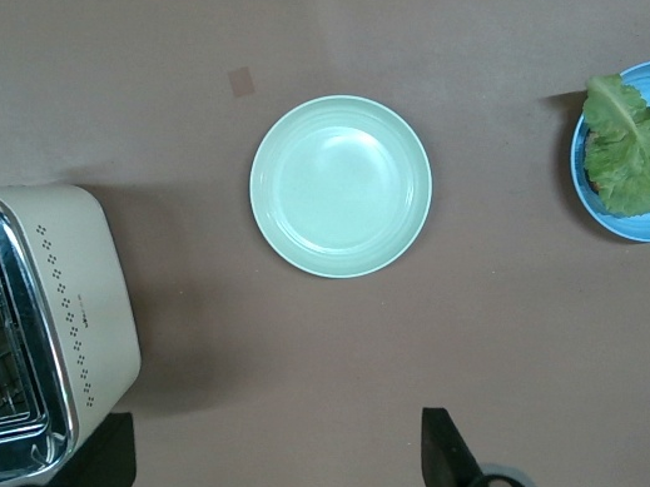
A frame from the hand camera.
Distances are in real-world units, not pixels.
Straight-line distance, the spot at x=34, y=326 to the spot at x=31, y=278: 39 mm.
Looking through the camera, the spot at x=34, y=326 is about 382 mm away.
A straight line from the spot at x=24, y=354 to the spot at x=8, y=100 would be 308 mm long.
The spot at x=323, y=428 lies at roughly 594 mm from the camera.
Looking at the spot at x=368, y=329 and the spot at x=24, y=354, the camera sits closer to the spot at x=24, y=354.
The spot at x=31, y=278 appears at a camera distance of 380 mm.
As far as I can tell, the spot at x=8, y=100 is 528 mm from the camera.
